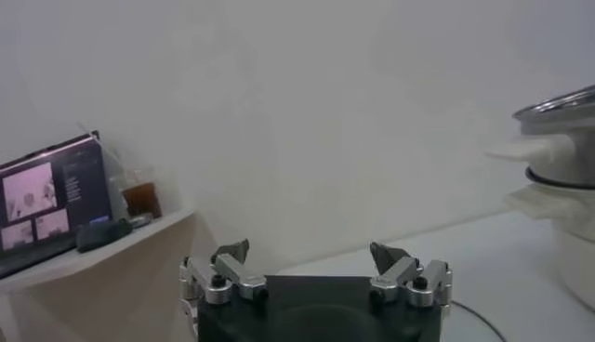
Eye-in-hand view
Q1. Looking at this photo, is the spot at pixel (398, 32) or the spot at pixel (46, 96) farther from where the picture was taken?
A: the spot at pixel (398, 32)
B: the spot at pixel (46, 96)
A1. B

Q2. Relative to the camera, is the spot at pixel (85, 255) nearer than the spot at pixel (334, 165)?
A: Yes
B: No
A2. A

Q3. Find the depth of the spot at pixel (36, 309).
A: 40.9 cm
B: 87.8 cm
A3. B

Q4. Does the spot at pixel (362, 93) fall at a range of less than 30 cm from the camera?
A: Yes
B: No
A4. B

